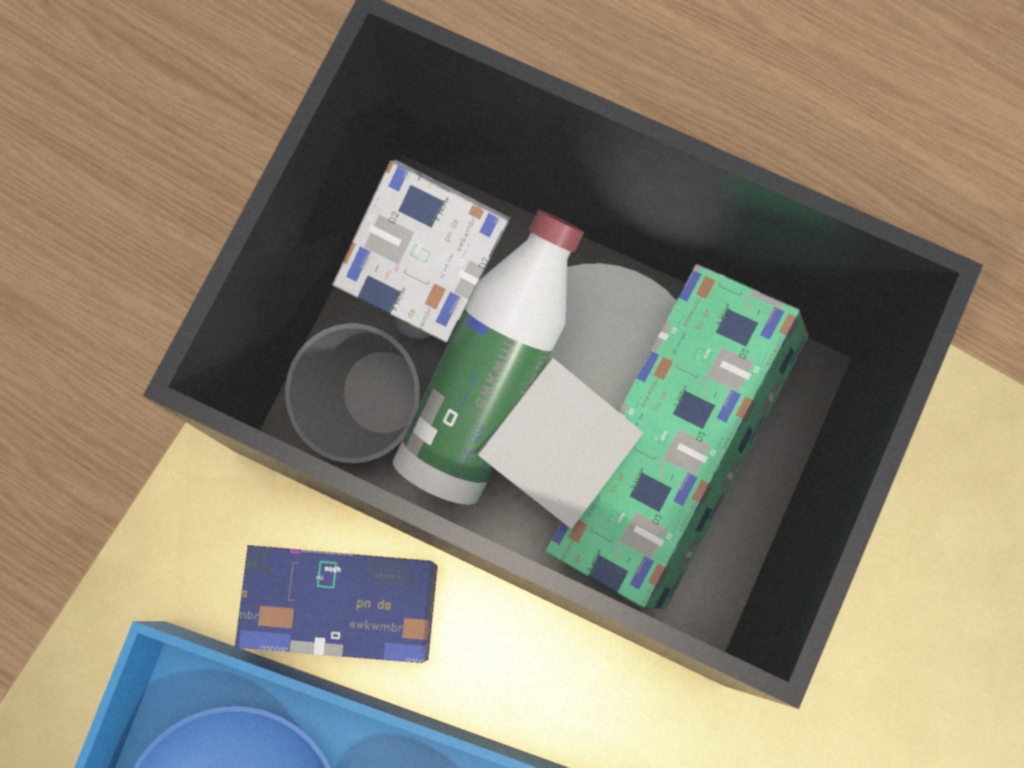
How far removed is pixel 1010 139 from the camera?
167.8 centimetres

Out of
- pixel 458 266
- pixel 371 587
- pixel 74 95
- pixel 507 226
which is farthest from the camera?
pixel 74 95

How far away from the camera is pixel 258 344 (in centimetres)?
77.6

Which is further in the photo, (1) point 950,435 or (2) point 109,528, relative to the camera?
(2) point 109,528

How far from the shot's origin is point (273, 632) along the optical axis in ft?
2.545

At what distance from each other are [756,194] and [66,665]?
1.828 feet

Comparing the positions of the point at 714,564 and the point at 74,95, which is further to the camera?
the point at 74,95

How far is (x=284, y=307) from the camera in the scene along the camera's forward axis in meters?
0.795

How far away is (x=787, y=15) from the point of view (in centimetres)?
171.3

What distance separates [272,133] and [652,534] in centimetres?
111.4

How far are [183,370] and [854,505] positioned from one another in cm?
37.1

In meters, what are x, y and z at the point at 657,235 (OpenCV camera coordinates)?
(0.098, -0.100, 0.825)

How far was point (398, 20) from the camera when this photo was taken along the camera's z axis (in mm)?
696

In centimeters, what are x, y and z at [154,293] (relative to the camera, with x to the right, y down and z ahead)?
(-47.8, -12.1, 163.7)

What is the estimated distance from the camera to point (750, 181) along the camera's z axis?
67.8cm

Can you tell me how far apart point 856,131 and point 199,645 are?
48.79 inches

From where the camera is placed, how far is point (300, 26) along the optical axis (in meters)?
1.710
